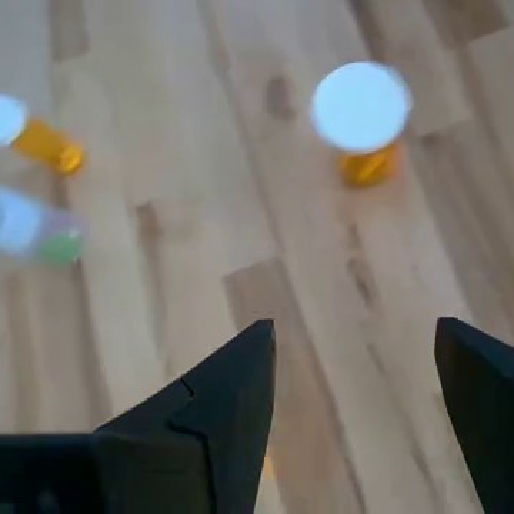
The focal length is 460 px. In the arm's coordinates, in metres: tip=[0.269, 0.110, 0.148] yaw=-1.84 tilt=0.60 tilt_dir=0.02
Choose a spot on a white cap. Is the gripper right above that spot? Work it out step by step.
White cap: at (361, 97)
Spot straight below the gripper: (389, 350)
Error right in the image ≈ -0.006 m
Error up in the image ≈ 0.117 m
Image right, in the arm's axes = (cos(yaw), sin(yaw)) = (cos(-1.84), sin(-1.84)) = (-0.266, -0.964)
Image up, in the arm's axes = (-sin(yaw), cos(yaw)) = (0.964, -0.266)
Move = error right × image right + error up × image up = -0.006 × (-0.266, -0.964) + 0.117 × (0.964, -0.266) = (0.114, -0.025) m
Target = tip + move = (0.269, 0.110) + (0.114, -0.025) = (0.383, 0.085) m
Distance to move = √(0.114² + (-0.025)²) = 0.117 m
Lined up (within 0.02 m)? 0.117 ≥ 0.02, so no
